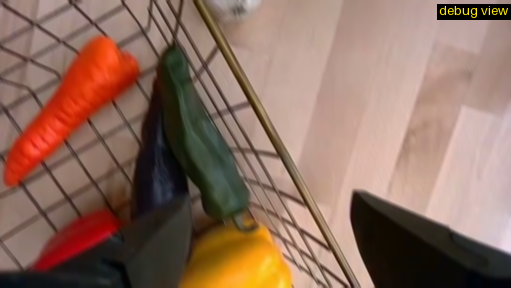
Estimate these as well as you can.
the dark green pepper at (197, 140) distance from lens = 0.200 meters
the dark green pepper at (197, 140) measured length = 0.114 meters
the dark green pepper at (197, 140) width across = 0.033 meters
